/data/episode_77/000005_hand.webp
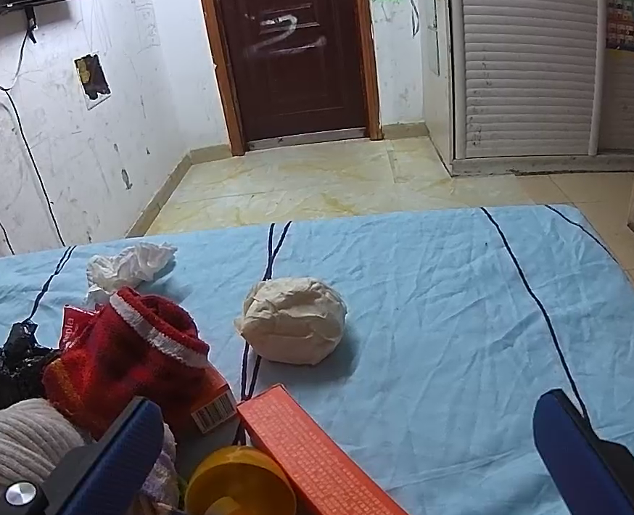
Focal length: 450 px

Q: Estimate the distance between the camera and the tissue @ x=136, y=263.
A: Around 29 centimeters.
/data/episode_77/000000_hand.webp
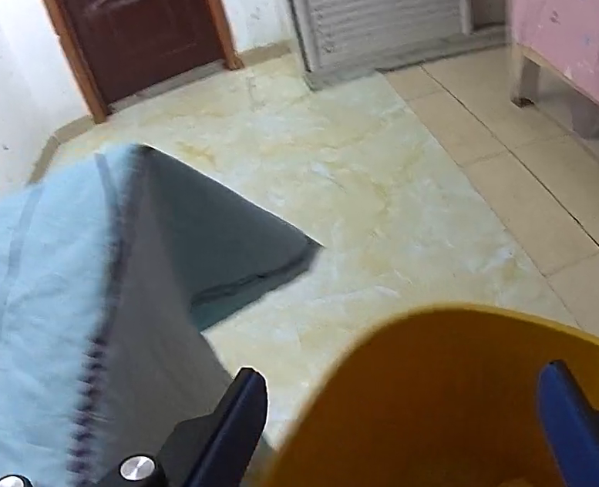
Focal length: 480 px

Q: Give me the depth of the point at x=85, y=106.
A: Looks like 246 centimeters.
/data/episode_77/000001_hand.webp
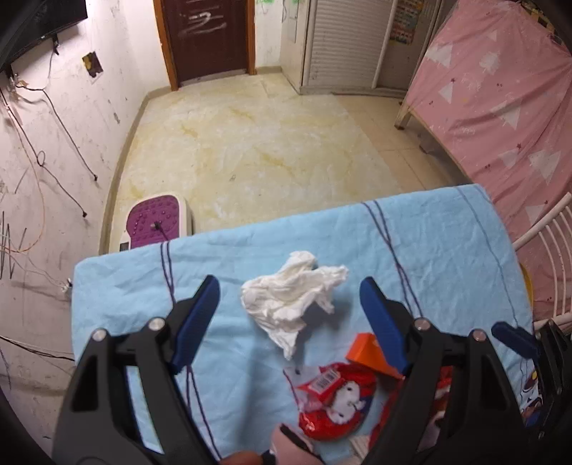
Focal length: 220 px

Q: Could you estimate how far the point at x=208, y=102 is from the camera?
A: Its depth is about 160 centimeters.
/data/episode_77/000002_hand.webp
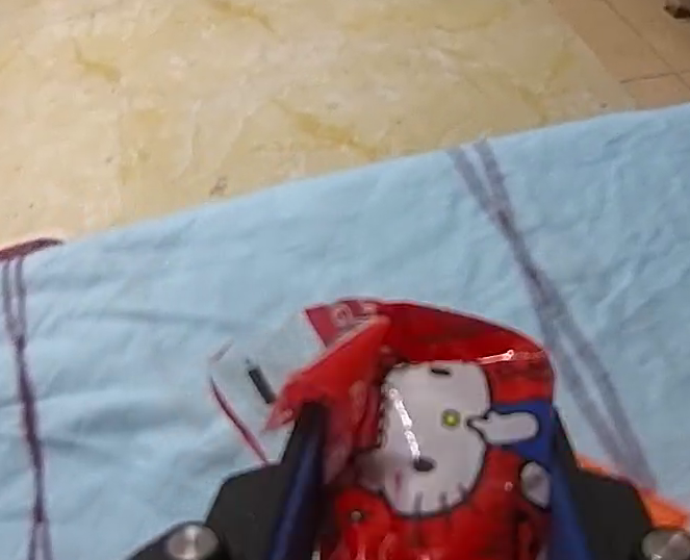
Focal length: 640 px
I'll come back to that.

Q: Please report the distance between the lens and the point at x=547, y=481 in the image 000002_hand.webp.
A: The depth is 10 centimeters.
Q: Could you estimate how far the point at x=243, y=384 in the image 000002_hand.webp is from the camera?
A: It's about 12 centimeters away.
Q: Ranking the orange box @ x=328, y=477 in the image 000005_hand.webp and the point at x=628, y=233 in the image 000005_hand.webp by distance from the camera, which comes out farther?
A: The point at x=628, y=233 in the image 000005_hand.webp lies farther out.
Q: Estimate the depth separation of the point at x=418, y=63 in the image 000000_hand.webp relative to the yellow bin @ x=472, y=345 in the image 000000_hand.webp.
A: Depth difference is 169 centimeters.
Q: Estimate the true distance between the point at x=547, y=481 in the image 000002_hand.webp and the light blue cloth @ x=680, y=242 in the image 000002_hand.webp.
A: Best guess: 19 centimeters.
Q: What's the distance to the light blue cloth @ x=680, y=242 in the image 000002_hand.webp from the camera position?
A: About 24 centimeters from the camera.
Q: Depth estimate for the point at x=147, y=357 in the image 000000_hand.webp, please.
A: Its depth is about 22 centimeters.
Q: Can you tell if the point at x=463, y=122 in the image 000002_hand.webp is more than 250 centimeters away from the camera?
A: no
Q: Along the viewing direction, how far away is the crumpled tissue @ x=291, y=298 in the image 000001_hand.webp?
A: It's roughly 15 centimeters from the lens.
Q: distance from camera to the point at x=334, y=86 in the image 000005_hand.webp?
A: 245 centimeters or so.
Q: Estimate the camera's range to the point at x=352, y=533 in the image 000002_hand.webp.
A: 10 centimeters, roughly.
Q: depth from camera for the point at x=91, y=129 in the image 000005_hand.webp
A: Around 159 centimeters.
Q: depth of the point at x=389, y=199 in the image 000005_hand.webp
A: Close to 195 centimeters.
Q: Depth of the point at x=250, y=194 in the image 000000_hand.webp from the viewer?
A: That's 157 centimeters.
